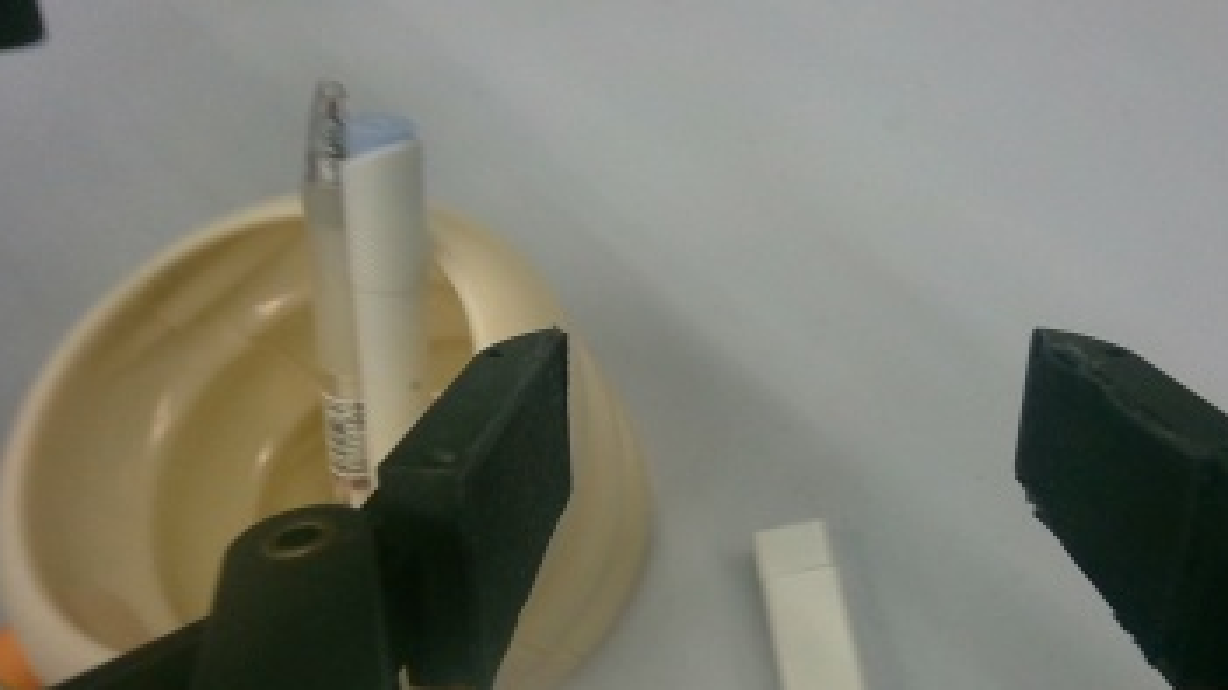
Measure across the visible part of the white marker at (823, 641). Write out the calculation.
Physical size ~ 1.9 cm
Opposite edges: (774, 651), (853, 636)
Apparent size = sqrt((853 - 774)**2 + (651 - 636)**2) = 80 px
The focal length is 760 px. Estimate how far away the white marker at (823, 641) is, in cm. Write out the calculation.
Depth = focal length * physical size / apparent size = 760 * 1.9 / 80 = 18.1 cm
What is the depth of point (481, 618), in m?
0.068
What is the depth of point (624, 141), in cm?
26.5
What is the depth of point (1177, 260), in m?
0.226
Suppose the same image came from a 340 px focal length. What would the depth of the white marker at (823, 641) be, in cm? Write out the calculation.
Depth = focal length * physical size / apparent size = 340 * 1.9 / 80 = 8.1 cm
